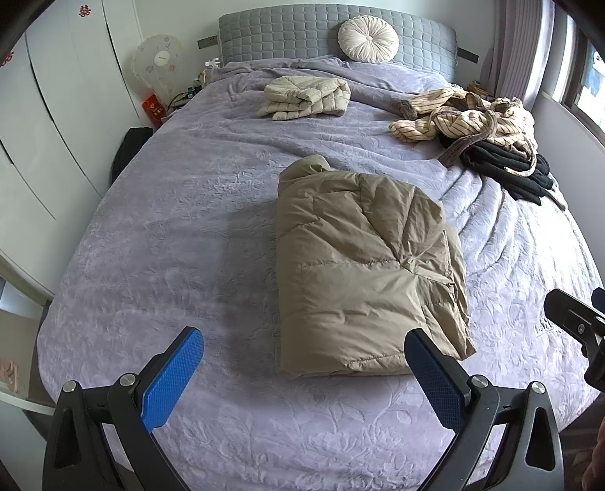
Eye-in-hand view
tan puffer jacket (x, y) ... (x=361, y=266)
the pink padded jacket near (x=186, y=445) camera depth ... Not found.
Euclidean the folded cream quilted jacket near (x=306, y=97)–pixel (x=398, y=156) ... 0.37 metres.
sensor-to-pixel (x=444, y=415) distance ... 0.06 metres.
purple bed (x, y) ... (x=175, y=243)
